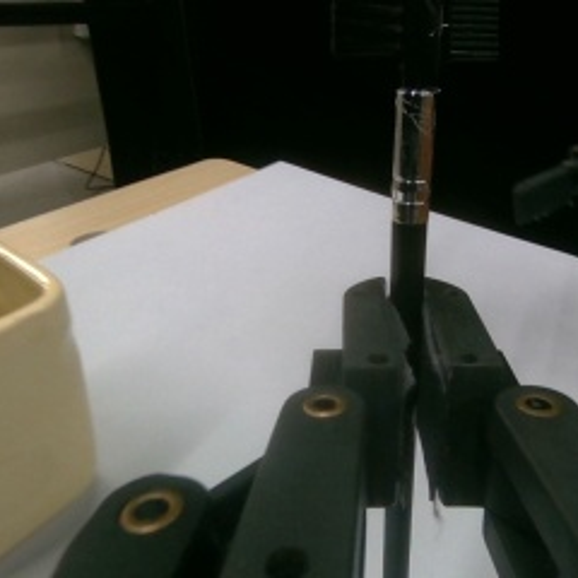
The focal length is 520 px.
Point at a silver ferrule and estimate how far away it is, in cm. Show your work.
Location: (413, 121)
Edge pixels: (410, 223), (416, 91)
Apparent span = sqrt((416 - 410)^2 + (223 - 91)^2) = 132 px
Physical span ≈ 2.2 cm
Distance from the camera = focal length * physical span / apparent span = 520 * 2.2 / 132 = 8.7 cm
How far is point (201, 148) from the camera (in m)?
1.48
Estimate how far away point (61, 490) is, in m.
0.22
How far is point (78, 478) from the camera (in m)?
0.23
